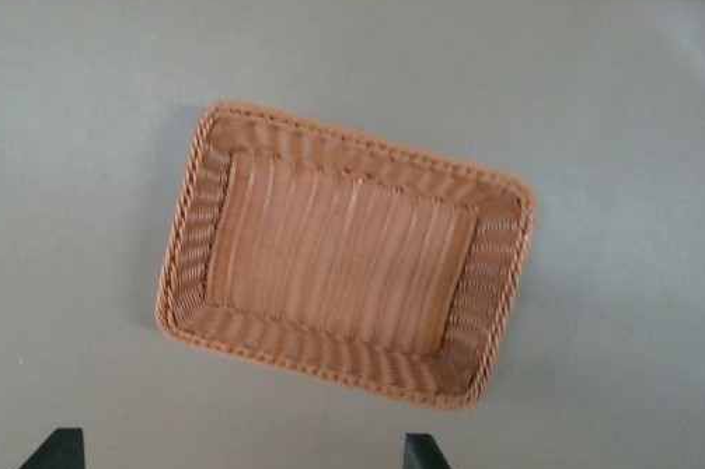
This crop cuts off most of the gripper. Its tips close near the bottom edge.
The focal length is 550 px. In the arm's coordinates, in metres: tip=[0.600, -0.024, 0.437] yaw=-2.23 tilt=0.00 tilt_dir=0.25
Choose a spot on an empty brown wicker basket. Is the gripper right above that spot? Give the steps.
Empty brown wicker basket: pixel (359, 149)
Going straight down, the gripper lands at: (271, 280)
Offset right in the image ≈ 0.089 m
Offset up in the image ≈ 0.135 m
Image right, in the arm's axes = (cos(yaw), sin(yaw)) = (cos(-2.23), sin(-2.23)) = (-0.612, -0.790)
Image up, in the arm's axes = (-sin(yaw), cos(yaw)) = (0.790, -0.612)
Move = offset right × image right + offset up × image up = 0.089 × (-0.612, -0.790) + 0.135 × (0.790, -0.612) = (0.052, -0.153) m
Goal = tip + move = (0.600, -0.024) + (0.052, -0.153) = (0.652, -0.177) m
Distance to move = √(0.052² + (-0.153)²) = 0.162 m
Lined up (within 0.02 m)? 0.162 ≥ 0.02, so no
